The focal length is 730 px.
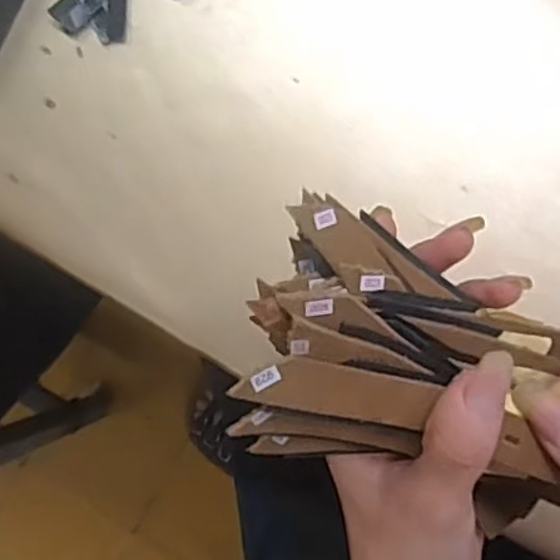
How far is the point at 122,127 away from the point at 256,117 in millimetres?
73

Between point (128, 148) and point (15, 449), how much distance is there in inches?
20.35

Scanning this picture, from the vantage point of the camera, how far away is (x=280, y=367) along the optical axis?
0.705ft

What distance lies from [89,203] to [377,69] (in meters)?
0.168

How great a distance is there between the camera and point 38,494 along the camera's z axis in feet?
3.575

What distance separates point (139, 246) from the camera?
382mm

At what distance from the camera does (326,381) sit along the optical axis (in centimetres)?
22.4

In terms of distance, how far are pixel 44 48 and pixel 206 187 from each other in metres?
0.120

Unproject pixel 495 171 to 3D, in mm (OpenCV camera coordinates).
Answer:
(108, -56, 372)

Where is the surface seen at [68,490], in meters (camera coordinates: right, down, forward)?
(-0.324, 0.316, 1.100)

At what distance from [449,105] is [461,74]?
0.059 feet

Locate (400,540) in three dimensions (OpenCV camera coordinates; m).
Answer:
(0.039, 0.087, 0.252)

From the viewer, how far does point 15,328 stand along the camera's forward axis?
0.534m

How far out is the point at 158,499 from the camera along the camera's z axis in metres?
1.063

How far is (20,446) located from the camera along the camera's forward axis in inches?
31.10

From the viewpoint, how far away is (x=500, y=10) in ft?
1.233

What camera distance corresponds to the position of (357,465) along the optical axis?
0.877 feet
